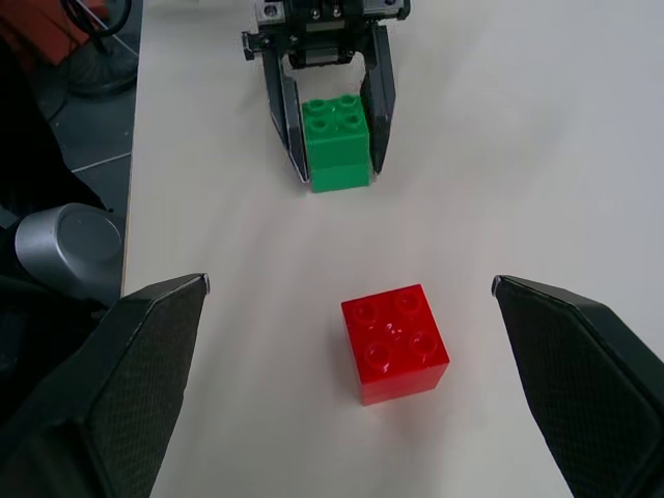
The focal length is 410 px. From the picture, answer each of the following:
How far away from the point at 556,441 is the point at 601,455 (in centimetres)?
1.2

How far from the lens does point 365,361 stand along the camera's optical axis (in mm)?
128

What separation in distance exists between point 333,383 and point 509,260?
0.098 m

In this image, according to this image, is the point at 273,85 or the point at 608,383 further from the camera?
the point at 273,85

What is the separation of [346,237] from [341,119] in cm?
5.8

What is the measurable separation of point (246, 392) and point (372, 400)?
5.2 cm

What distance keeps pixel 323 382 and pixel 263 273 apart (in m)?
0.061

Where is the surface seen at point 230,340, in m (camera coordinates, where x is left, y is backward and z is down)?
(0.042, -0.181, 0.041)

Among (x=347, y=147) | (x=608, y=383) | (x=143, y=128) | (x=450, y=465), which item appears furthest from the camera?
(x=143, y=128)

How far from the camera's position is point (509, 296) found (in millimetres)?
96

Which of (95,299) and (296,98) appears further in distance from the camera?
(95,299)

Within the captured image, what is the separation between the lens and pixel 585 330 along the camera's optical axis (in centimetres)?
6.8

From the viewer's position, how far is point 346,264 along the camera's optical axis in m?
0.197

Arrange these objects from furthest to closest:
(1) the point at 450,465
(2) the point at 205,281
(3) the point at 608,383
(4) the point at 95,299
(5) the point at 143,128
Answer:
(4) the point at 95,299 > (5) the point at 143,128 > (1) the point at 450,465 > (2) the point at 205,281 > (3) the point at 608,383

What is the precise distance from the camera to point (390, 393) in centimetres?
14.8

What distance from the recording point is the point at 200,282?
3.85 inches

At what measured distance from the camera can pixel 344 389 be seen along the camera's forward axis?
0.165m

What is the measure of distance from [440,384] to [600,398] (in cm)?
10.1

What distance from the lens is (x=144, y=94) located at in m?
0.279

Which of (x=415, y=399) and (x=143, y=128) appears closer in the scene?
(x=415, y=399)

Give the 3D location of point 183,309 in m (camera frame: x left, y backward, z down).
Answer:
(0.030, -0.086, 0.013)

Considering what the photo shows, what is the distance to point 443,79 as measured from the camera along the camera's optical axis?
0.868 feet

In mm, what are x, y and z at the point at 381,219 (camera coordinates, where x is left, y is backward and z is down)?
(-28, -210, -15)
